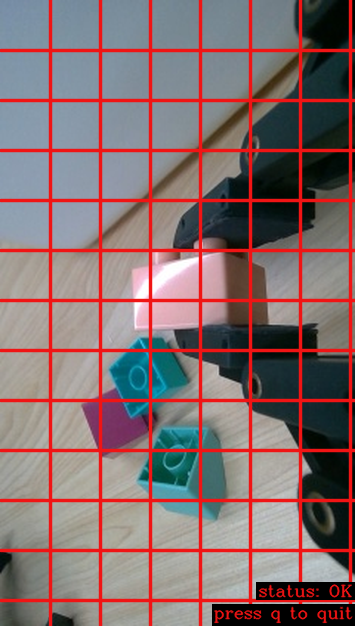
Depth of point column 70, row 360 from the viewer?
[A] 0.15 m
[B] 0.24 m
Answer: [B] 0.24 m
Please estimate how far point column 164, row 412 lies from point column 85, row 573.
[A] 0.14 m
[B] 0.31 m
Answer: [A] 0.14 m
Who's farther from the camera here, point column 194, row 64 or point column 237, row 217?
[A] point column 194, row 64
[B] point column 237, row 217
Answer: [A] point column 194, row 64
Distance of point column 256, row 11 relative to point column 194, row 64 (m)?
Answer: 0.03 m
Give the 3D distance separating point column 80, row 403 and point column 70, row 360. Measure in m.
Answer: 0.03 m
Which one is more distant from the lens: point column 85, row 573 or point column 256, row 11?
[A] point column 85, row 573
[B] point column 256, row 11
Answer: [A] point column 85, row 573
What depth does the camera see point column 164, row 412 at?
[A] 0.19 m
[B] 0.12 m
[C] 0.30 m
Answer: [A] 0.19 m
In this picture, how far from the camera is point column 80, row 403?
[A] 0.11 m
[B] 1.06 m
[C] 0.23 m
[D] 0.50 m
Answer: [C] 0.23 m
